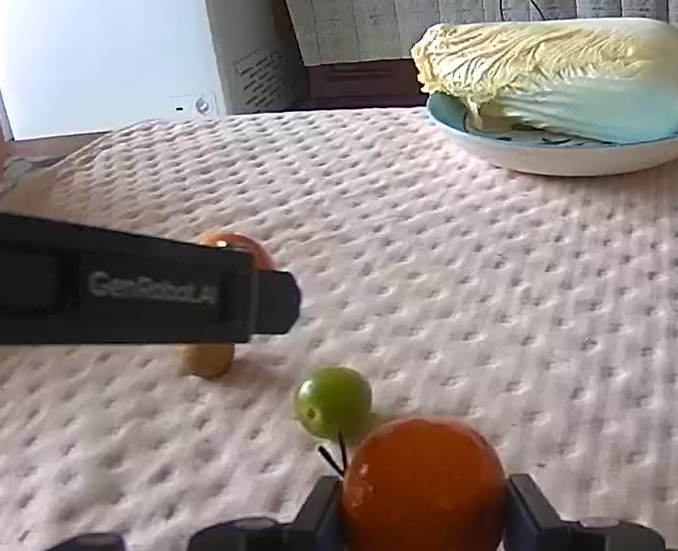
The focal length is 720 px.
### Between the spot at pixel <538, 279> and the spot at pixel <175, 57>, what's closest to the camera? Format: JSON
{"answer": "spot at pixel <538, 279>"}

### Determine the distance from the spot at pixel <387, 485> to the spot at pixel <68, 314>. I need it in m. Format: JSON
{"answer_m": 0.06}

### Which has the lower depth value, the spot at pixel <293, 95> or the spot at pixel <68, 314>? Format: JSON
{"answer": "spot at pixel <68, 314>"}

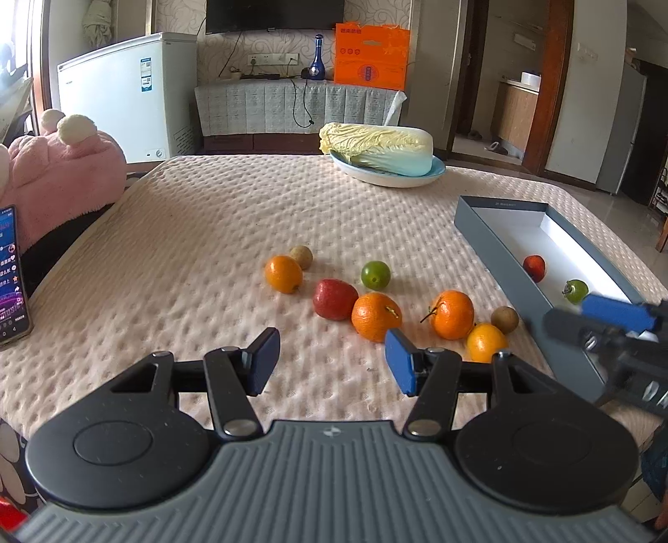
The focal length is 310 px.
### Between the spot at pixel <319, 82> and the spot at pixel <331, 253>, what's closest to the camera? Format: JSON
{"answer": "spot at pixel <331, 253>"}

### Determine the distance from the spot at pixel <319, 82> to the spot at pixel <415, 361>. I need it in m. Format: JSON
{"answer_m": 1.84}

### Which has the lower depth value, the spot at pixel <489, 123> or the spot at pixel <562, 100>? Format: JSON
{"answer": "spot at pixel <562, 100>"}

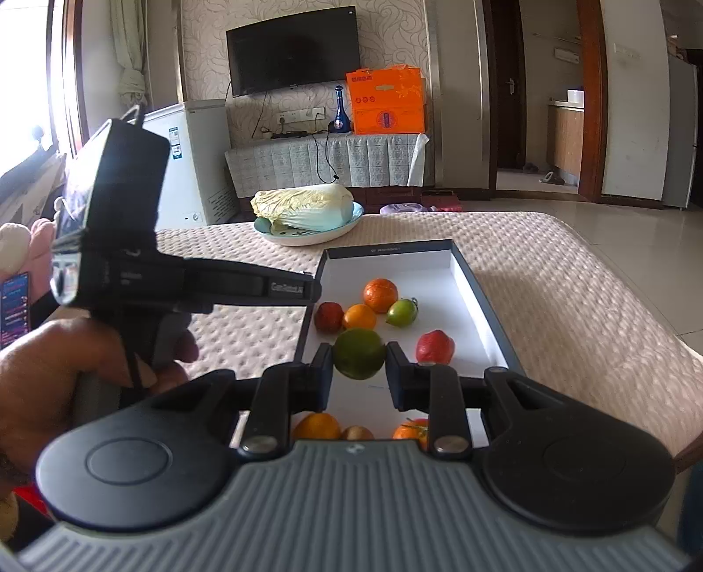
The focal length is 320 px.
### Between the spot at pixel <189, 291> and the spot at pixel <342, 37>, what's closest to the camera? Format: JSON
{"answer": "spot at pixel <189, 291>"}

### Determine the distance from the spot at pixel <342, 37> to the spot at pixel <111, 365>. I need it in m. Format: JSON
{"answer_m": 2.22}

### Which has the lower depth value, the spot at pixel <483, 57> or the spot at pixel <460, 182>? Format: JSON
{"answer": "spot at pixel <483, 57>"}

